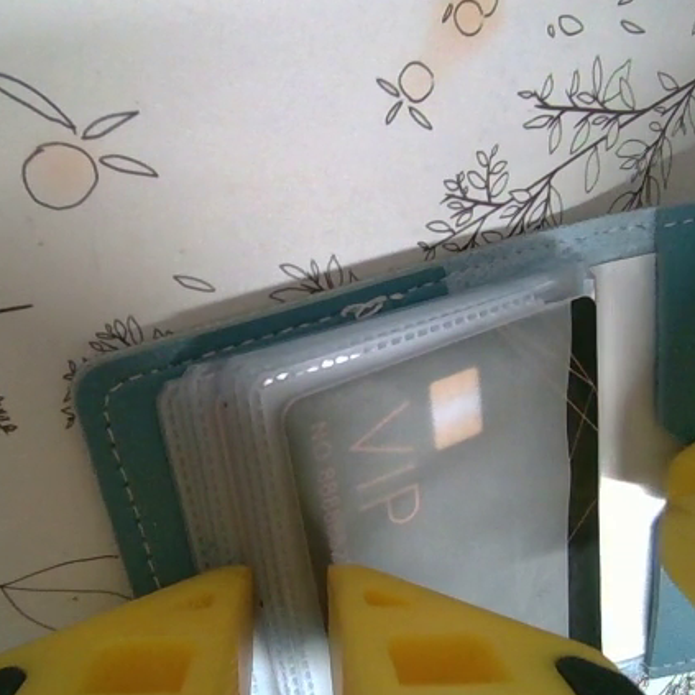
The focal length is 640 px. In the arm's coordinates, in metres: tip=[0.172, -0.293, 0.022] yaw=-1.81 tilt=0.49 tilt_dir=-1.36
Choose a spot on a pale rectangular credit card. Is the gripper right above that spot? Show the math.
Pale rectangular credit card: pixel (436, 457)
Spot straight below the gripper: (289, 593)
Error right in the picture ≈ 0.022 m
Error up in the picture ≈ 0.018 m
Picture right, in the arm's axes = (cos(yaw), sin(yaw)) = (cos(-1.81), sin(-1.81)) = (-0.237, -0.972)
Picture up, in the arm's axes = (-sin(yaw), cos(yaw)) = (0.972, -0.237)
Move = error right × picture right + error up × picture up = 0.022 × (-0.237, -0.972) + 0.018 × (0.972, -0.237) = (0.012, -0.026) m
Goal = tip + move = (0.172, -0.293) + (0.012, -0.026) = (0.184, -0.319) m
Length of the move = √(0.012² + (-0.026)²) = 0.029 m
Lined up (within 0.02 m)? 0.029 ≥ 0.02, so no
